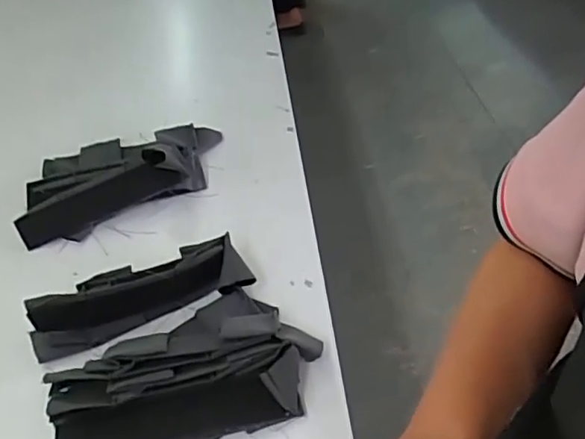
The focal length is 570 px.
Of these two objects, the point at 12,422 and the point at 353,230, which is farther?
the point at 353,230

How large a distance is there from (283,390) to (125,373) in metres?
0.13

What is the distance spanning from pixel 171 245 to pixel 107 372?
0.22m

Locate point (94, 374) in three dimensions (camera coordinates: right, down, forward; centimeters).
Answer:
(-16.2, 12.6, 46.8)

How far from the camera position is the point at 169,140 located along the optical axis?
726 millimetres

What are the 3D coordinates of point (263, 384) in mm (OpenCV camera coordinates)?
(-25, 139, 480)

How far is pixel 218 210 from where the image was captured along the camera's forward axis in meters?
0.69

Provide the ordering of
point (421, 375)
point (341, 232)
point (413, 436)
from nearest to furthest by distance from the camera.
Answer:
point (413, 436), point (421, 375), point (341, 232)

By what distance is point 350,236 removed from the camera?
1.55 meters

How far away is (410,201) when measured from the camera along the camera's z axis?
174.9 centimetres

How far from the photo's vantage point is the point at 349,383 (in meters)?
1.32

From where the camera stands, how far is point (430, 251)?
1602mm

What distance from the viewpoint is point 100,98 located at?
3.952 ft

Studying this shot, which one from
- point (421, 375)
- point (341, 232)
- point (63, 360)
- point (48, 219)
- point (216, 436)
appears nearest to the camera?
point (216, 436)

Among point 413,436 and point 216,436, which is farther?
point 216,436

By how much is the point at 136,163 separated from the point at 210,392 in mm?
316

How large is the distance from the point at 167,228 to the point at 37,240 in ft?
0.48

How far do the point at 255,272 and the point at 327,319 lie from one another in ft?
0.30

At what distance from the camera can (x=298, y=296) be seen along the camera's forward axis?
57.0 cm

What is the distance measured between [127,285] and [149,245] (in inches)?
5.30

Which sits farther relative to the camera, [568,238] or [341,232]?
[341,232]

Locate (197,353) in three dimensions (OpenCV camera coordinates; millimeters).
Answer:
(-79, 111, 475)

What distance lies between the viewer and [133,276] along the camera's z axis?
1.731 ft
